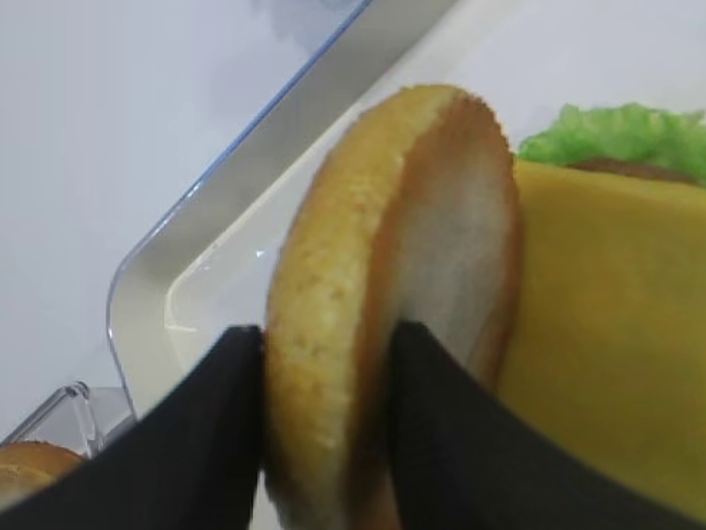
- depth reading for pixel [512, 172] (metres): 0.158
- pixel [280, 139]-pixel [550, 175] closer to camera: pixel [550, 175]
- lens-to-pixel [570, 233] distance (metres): 0.165
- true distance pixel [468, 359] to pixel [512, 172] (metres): 0.043
